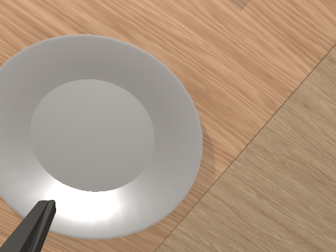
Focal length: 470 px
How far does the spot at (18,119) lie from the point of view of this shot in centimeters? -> 41.3 cm
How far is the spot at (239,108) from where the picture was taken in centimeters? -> 42.0 cm
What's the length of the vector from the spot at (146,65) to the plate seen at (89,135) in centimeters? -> 8.8 cm
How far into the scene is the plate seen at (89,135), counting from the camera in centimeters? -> 42.4 cm
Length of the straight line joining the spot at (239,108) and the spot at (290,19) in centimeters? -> 8.8 cm
